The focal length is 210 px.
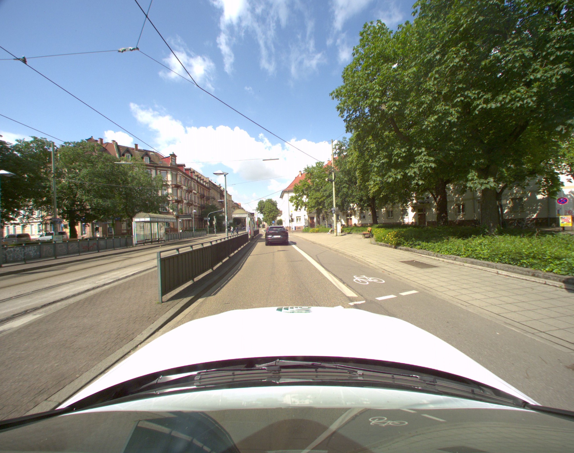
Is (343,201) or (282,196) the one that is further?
(282,196)

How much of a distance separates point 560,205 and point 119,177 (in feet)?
170

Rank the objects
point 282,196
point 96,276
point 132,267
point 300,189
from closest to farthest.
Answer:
point 96,276, point 132,267, point 300,189, point 282,196

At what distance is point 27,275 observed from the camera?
311 inches

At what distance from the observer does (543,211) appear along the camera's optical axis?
23.0m

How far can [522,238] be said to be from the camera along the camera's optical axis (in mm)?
7617

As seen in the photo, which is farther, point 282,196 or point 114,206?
point 282,196

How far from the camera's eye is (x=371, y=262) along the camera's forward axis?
27.0 ft

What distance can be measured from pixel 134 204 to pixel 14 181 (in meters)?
11.9

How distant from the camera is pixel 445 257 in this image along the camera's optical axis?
766 cm

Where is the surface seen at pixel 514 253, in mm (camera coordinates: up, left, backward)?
(-755, -5967, -5739)

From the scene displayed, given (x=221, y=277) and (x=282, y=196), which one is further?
(x=282, y=196)

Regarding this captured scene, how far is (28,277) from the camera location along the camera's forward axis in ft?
24.6

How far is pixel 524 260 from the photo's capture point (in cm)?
553

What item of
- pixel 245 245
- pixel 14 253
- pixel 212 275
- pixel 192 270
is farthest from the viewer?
pixel 245 245

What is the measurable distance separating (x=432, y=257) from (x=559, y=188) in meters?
26.3

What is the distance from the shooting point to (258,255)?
11014 millimetres

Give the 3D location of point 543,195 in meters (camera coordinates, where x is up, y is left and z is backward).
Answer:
(2.98, -25.29, -21.49)

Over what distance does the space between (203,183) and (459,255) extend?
78709 mm

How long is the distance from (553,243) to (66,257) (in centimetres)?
2024

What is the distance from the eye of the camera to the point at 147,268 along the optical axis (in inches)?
326

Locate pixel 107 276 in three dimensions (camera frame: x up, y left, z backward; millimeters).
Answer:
(-1650, 5970, -7002)

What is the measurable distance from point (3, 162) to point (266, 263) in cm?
2383
